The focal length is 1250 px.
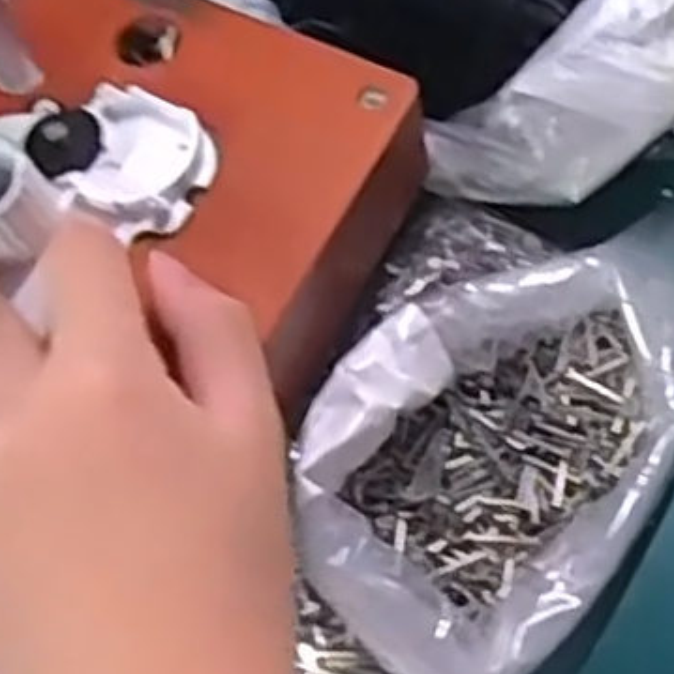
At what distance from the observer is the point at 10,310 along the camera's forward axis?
302 millimetres

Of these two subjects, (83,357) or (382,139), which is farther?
(382,139)

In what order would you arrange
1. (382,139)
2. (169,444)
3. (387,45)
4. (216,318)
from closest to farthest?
(169,444)
(216,318)
(382,139)
(387,45)

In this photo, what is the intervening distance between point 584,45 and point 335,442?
13.9 cm

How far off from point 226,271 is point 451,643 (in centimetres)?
10.8

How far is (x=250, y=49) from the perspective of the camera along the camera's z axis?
0.344 m

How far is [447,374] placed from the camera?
34.9 centimetres

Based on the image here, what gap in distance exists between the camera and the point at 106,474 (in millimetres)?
258

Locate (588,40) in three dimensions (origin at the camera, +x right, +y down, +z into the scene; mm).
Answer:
(75, -88, 362)

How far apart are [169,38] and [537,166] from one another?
4.37 inches

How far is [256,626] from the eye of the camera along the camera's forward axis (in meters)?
0.264

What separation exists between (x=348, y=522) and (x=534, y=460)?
63 mm

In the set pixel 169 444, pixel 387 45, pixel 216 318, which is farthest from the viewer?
pixel 387 45

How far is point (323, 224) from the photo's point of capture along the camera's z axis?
12.65 inches

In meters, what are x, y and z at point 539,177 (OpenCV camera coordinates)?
(0.060, -0.047, 0.364)

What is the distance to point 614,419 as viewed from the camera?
13.75 inches

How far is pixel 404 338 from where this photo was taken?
34.5cm

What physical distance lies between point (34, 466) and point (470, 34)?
0.198 metres

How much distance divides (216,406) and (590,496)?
0.385 ft

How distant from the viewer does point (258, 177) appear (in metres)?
0.330

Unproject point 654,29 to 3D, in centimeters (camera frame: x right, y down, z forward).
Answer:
(9.5, -9.3, 36.4)

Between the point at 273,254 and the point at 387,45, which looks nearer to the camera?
the point at 273,254
